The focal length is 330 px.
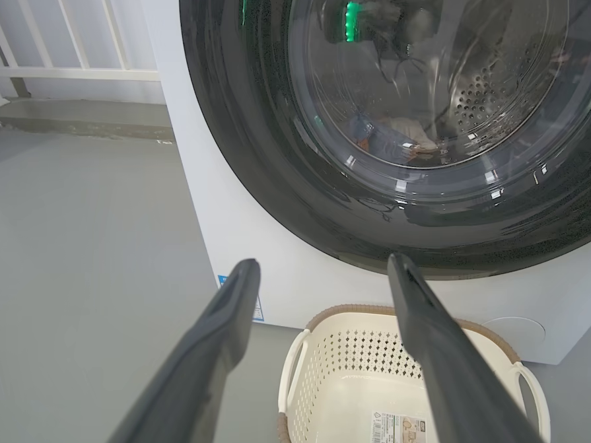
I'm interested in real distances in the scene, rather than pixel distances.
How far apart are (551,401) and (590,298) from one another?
18.5 centimetres

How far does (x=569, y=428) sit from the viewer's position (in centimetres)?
40.7

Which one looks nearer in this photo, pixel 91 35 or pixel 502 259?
pixel 502 259

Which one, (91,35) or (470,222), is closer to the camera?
(470,222)

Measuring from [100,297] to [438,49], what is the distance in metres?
0.719

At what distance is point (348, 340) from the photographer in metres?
0.481

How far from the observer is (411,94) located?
12.17 inches

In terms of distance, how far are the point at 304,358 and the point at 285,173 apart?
0.236 meters

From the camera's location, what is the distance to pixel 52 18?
1.053 meters

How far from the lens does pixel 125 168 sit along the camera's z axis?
3.541 ft

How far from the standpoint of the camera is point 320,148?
35.2 centimetres

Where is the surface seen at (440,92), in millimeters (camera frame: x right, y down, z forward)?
(144, -128, 299)

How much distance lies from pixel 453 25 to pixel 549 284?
0.333 m

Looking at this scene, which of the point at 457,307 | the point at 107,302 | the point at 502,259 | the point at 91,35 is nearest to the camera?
the point at 502,259

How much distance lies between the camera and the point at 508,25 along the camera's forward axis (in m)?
0.245

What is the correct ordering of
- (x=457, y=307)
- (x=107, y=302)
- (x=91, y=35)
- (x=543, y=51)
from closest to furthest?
(x=543, y=51)
(x=457, y=307)
(x=107, y=302)
(x=91, y=35)

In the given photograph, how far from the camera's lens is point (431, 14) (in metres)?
0.262

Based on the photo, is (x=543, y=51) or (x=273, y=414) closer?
(x=543, y=51)

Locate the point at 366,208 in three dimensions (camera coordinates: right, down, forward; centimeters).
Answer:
(7.9, -1.4, 35.5)

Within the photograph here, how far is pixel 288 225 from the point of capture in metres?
0.384

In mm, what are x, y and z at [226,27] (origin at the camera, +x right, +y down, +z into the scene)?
(-60, -168, 276)

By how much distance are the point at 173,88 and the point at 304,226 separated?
0.678 feet

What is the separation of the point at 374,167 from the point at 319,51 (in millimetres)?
134
